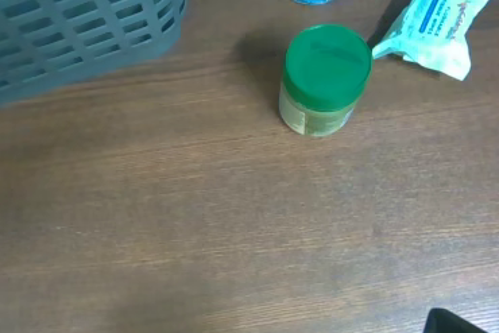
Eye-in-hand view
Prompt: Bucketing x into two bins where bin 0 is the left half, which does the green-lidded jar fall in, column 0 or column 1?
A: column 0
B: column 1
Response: B

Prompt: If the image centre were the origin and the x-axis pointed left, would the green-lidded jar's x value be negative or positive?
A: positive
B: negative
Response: B

